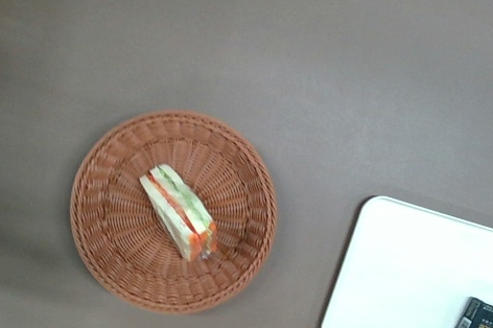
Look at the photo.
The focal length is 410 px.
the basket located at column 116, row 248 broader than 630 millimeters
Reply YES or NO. NO.
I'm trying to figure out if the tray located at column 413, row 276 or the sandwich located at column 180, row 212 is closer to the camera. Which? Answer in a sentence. The closer one is the sandwich.
